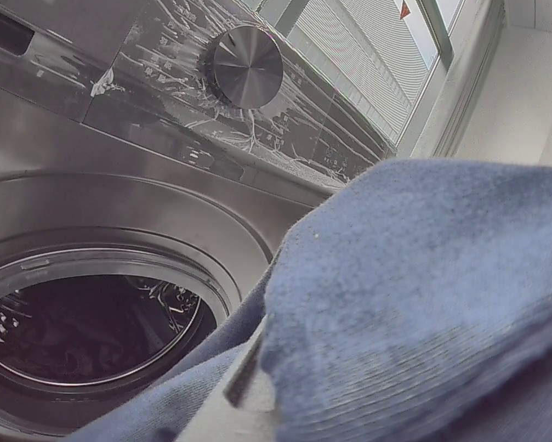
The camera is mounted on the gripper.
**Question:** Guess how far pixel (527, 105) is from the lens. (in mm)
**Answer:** Looks like 1676mm.

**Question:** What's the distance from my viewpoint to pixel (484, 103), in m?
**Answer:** Around 1.900m.

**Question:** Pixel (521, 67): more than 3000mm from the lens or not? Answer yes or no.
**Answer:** No

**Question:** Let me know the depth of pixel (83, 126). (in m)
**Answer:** Roughly 0.147m.

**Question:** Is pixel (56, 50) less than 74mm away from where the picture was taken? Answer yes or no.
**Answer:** No

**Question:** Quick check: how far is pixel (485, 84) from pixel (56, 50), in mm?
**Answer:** About 2836mm apart.

